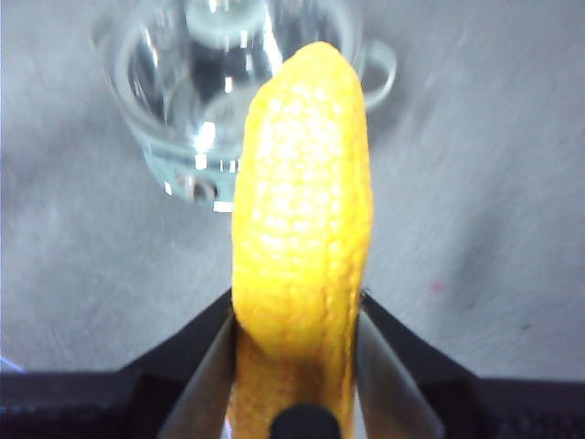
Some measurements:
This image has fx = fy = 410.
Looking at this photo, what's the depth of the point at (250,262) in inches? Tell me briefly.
3.9 in from the camera.
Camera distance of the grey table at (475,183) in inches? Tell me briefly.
The depth is 18.4 in.
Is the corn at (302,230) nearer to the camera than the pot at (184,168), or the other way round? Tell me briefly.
The corn is closest.
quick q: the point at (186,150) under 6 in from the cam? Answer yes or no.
No.
